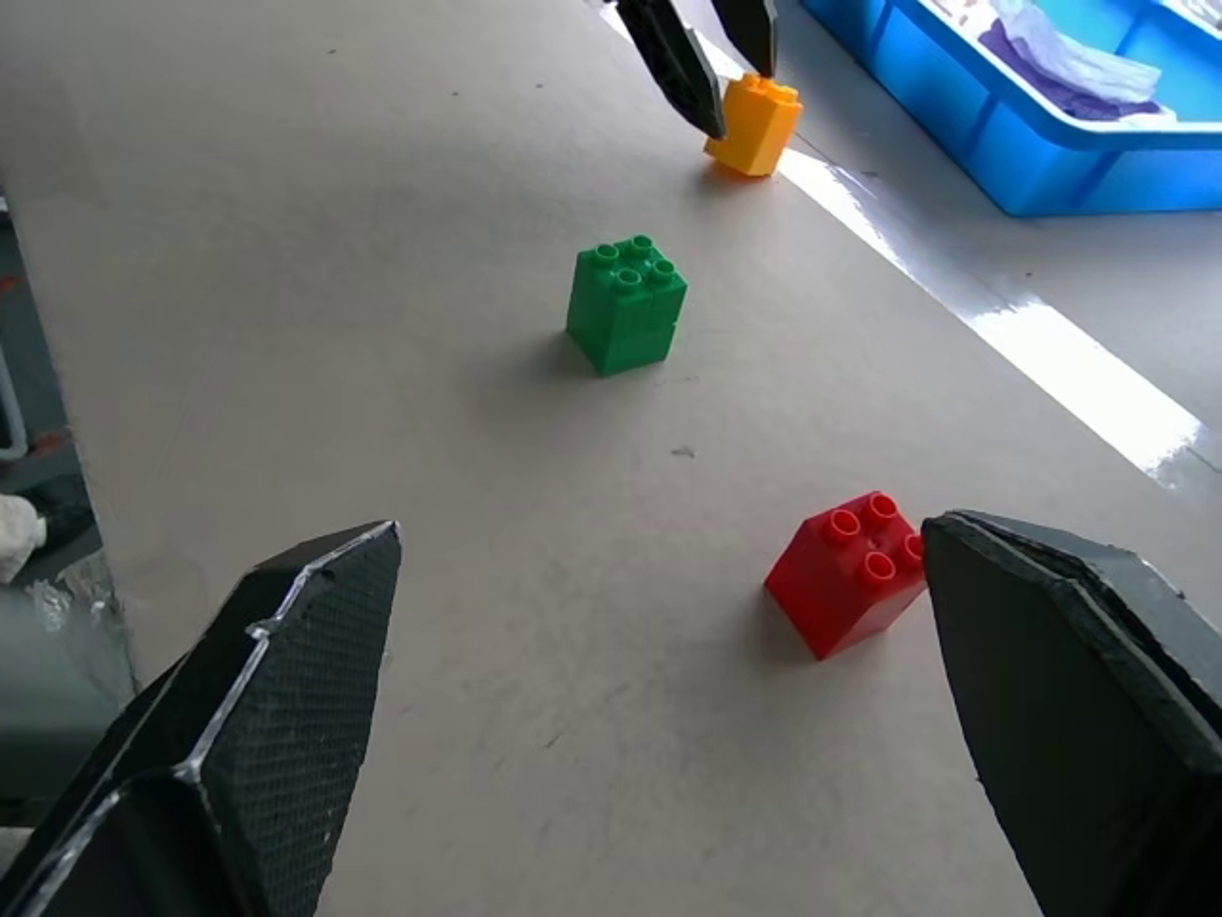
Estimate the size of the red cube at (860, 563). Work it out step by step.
True span ≈ 4.5 cm
Endpoints: (787, 616), (911, 527)
Span in pixels = √((911 - 787)² + (616 - 527)²) = 153 px
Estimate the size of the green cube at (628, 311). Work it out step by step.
True span ≈ 4.6 cm
Endpoints: (610, 244), (642, 364)
Span in pixels = √((642 - 610)² + (364 - 244)²) = 124 px
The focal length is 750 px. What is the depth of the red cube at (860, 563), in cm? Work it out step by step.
Distance from the camera = focal length × true span / span in pixels = 750 × 4.5 / 153 = 22.1 cm
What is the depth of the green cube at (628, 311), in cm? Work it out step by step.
Distance from the camera = focal length × true span / span in pixels = 750 × 4.6 / 124 = 27.8 cm
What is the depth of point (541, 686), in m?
0.20
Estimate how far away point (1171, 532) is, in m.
0.27
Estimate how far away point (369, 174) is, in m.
0.34
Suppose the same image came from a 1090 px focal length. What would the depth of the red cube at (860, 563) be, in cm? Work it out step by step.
Distance from the camera = focal length × true span / span in pixels = 1090 × 4.5 / 153 = 32.1 cm
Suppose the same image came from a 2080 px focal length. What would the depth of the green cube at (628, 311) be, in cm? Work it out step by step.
Distance from the camera = focal length × true span / span in pixels = 2080 × 4.6 / 124 = 77.2 cm
